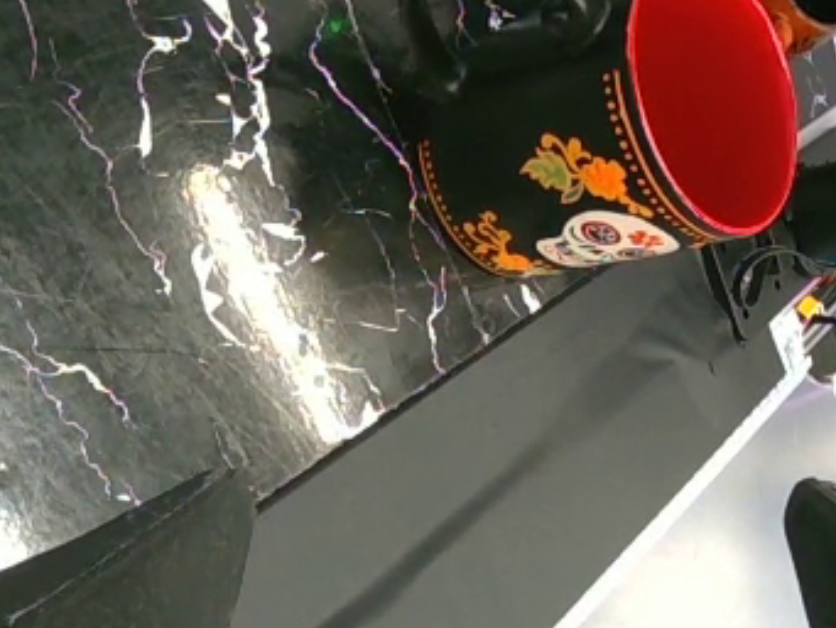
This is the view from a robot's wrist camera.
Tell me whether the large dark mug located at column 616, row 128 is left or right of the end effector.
Right for the large dark mug located at column 616, row 128.

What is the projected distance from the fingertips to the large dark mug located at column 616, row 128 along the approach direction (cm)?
It's 18.0 centimetres.

